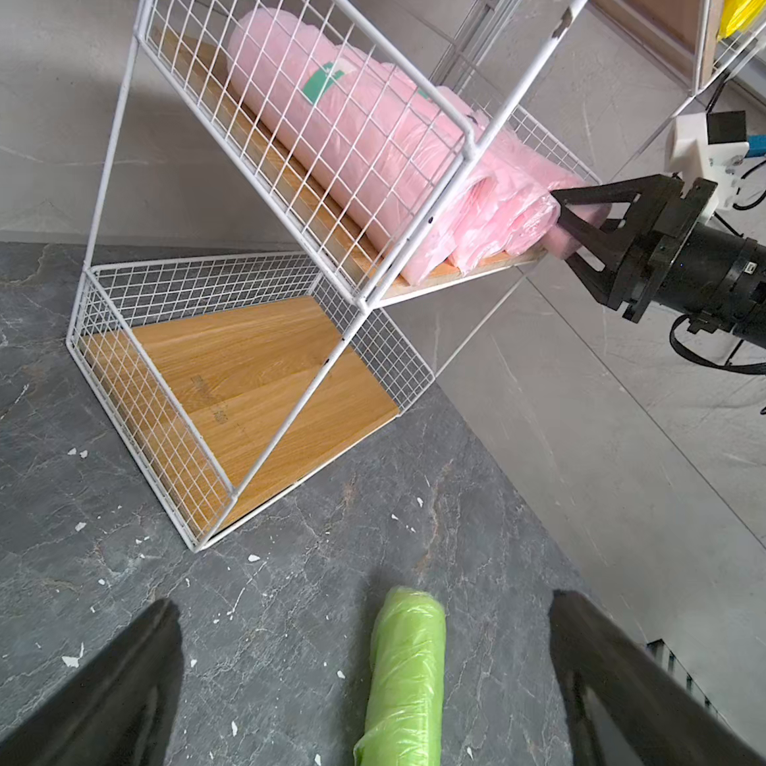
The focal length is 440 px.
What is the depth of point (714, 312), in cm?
29.5
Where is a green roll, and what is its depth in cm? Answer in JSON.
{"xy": [398, 747], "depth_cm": 28.3}
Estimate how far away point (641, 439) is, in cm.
57.3
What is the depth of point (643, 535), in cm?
58.8
